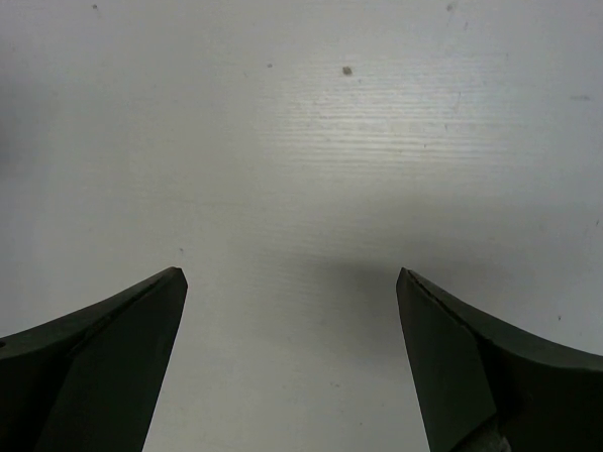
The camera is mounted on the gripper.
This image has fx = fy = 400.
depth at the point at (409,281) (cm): 13.4
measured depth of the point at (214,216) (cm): 31.0
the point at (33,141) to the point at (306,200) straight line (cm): 24.9
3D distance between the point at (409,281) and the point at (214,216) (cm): 20.6
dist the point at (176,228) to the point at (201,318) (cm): 7.7
